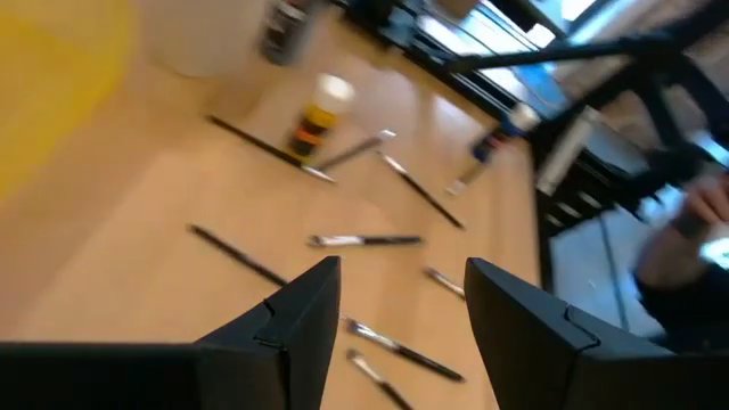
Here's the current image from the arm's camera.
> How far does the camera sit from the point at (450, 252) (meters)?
Around 0.445 m
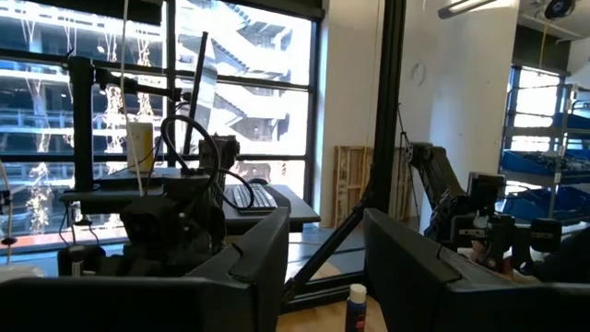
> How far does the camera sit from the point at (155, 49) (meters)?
Around 2.936 m
